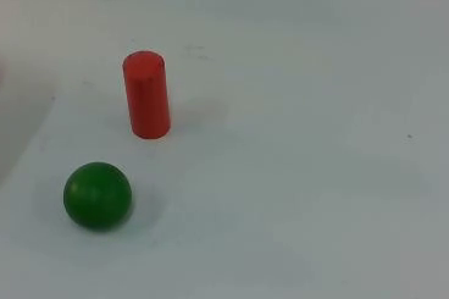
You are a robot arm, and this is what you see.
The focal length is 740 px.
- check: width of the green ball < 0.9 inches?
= no
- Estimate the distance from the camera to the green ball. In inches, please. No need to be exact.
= 19
